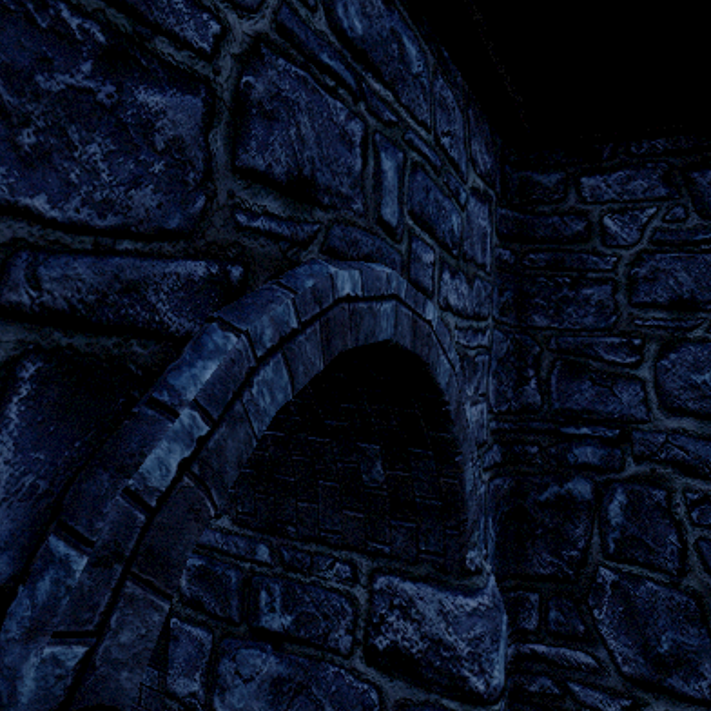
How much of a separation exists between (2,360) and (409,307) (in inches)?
70.9

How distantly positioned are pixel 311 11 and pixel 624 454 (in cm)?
413

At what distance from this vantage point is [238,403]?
147 cm

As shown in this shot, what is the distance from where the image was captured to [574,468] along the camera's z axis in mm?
4936

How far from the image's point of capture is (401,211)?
2699 millimetres

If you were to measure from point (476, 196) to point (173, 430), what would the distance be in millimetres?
3264

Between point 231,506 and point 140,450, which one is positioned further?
point 231,506

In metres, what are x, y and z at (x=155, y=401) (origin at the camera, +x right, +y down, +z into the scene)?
(-0.45, 0.09, 1.28)

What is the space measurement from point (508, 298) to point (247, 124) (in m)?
3.63

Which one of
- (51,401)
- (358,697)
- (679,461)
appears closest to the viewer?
(51,401)

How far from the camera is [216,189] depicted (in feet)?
4.83

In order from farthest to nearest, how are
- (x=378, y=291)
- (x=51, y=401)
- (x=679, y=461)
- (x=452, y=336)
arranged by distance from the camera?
1. (x=679, y=461)
2. (x=452, y=336)
3. (x=378, y=291)
4. (x=51, y=401)

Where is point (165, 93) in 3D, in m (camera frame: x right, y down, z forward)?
(-0.45, -0.62, 1.27)

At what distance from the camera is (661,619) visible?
15.5 feet

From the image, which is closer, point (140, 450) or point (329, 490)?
point (140, 450)

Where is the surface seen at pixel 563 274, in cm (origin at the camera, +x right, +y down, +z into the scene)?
(172, -71, 493)

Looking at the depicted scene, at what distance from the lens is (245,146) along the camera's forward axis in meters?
1.57

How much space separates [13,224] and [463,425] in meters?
2.83

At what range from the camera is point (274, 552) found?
13.8 feet

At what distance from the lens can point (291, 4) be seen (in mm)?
1726

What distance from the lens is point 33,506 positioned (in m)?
1.08

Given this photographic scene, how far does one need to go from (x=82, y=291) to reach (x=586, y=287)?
14.7 ft

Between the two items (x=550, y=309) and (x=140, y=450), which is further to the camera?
(x=550, y=309)
